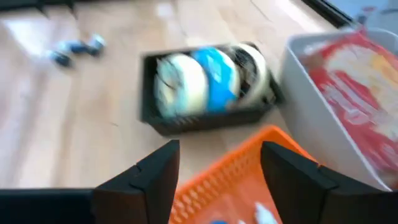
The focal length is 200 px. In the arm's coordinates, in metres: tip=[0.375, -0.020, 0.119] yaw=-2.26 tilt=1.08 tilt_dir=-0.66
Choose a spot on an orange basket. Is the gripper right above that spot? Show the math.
Orange basket: pixel (230, 181)
Where the gripper would land: (216, 208)
Error right in the picture ≈ 0.014 m
Error up in the picture ≈ 0.021 m
Picture right, in the arm's axes = (cos(yaw), sin(yaw)) = (cos(-2.26), sin(-2.26)) = (-0.636, -0.772)
Picture up, in the arm's axes = (-sin(yaw), cos(yaw)) = (0.772, -0.636)
Move = error right · picture right + error up · picture up = 0.014 · (-0.636, -0.772) + 0.021 · (0.772, -0.636) = (0.007, -0.024) m
Goal = tip + move = (0.375, -0.020) + (0.007, -0.024) = (0.382, -0.044) m
Length of the move = √(0.007² + (-0.024)²) = 0.025 m
Lined up (within 0.02 m)? 0.025 ≥ 0.02, so no
